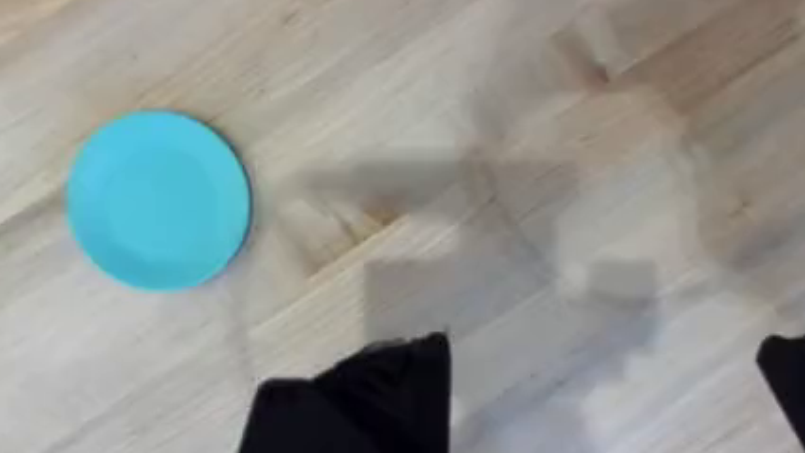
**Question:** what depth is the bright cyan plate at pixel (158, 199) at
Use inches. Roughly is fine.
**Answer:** about 18 in

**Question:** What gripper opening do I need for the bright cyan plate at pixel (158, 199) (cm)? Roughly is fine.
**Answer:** about 12 cm

